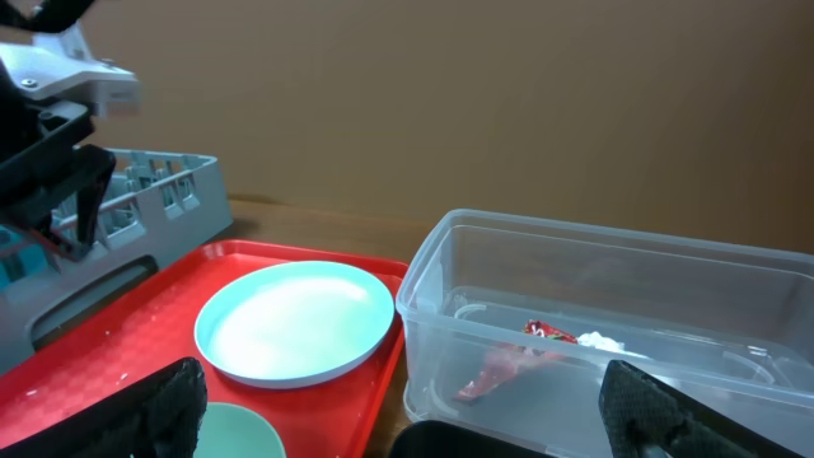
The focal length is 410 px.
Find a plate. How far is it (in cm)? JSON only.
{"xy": [295, 322], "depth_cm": 40.2}
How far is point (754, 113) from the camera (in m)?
0.470
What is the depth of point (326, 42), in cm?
57.3
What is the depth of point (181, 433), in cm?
8.5
